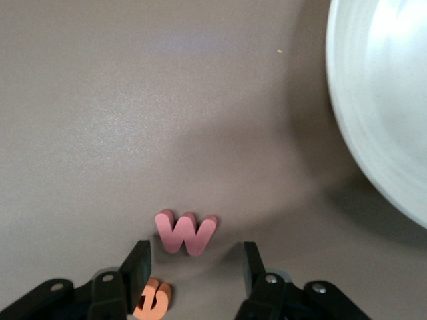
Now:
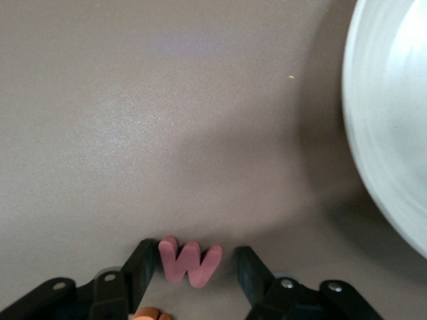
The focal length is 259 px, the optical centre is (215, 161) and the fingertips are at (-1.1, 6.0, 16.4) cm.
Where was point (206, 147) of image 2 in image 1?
[206, 140]
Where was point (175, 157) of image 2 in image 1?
[176, 150]
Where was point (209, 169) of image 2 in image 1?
[210, 161]
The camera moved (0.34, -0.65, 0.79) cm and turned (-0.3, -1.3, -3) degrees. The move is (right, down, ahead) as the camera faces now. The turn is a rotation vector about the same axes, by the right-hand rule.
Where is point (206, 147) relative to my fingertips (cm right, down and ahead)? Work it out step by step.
Match in image 1: (206, 140)
Lens distortion: small
With the camera's turn undone = (206, 140) rotated by (0.3, 1.3, 3) degrees = (213, 138)
Disparity in y = 138 - 147 = -9 px, too small to triangulate
Depth: about 14.4 cm
Right of the camera = (x - centre x) * depth / focal length = (206 - 215) * 14.4 / 259 = -0.5 cm
Down from the camera = (y - centre y) * depth / focal length = (147 - 161) * 14.4 / 259 = -0.8 cm
From the fingertips = (right, down, depth) - fingertips = (-0.5, -0.8, 14.4) - (-1.1, 6.0, 16.4) = (0.6, -6.8, -2.0) cm
If I closed now, would that point be between the fingertips? no
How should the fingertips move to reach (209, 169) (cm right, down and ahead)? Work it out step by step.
Match in image 1: (210, 161)
Lens distortion: small
With the camera's turn undone = (210, 161) rotated by (0.3, 1.3, 3) degrees = (216, 160)
Disparity in y = 160 - 169 = -9 px, too small to triangulate
Depth: about 14.5 cm
Right of the camera = (x - centre x) * depth / focal length = (209 - 215) * 14.5 / 259 = -0.3 cm
Down from the camera = (y - centre y) * depth / focal length = (169 - 161) * 14.5 / 259 = 0.4 cm
From the fingertips = (right, down, depth) - fingertips = (-0.3, 0.4, 14.5) - (-1.1, 6.0, 16.4) = (0.8, -5.6, -1.9) cm
If I closed now, would that point be between the fingertips? no
